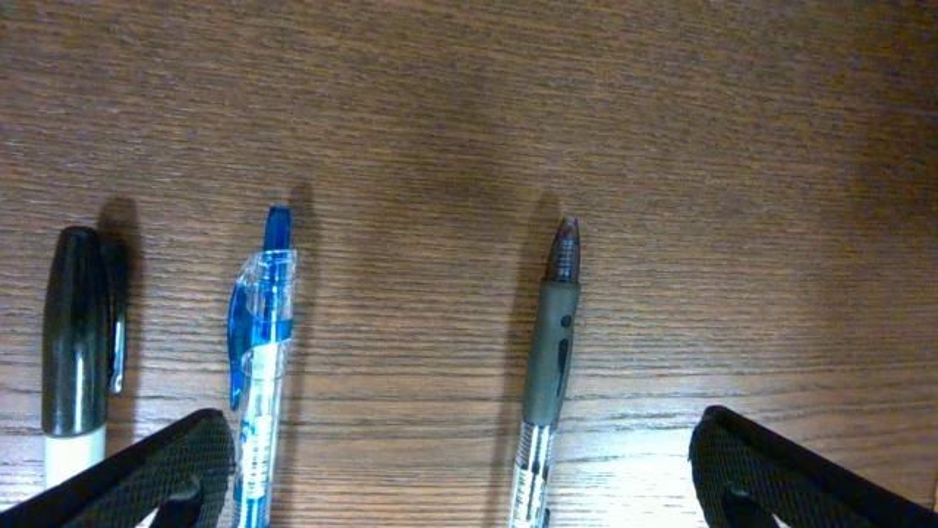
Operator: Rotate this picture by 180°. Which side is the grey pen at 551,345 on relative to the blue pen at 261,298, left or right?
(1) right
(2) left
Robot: 2
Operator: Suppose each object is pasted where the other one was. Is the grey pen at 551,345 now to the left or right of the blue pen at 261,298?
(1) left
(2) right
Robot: 1
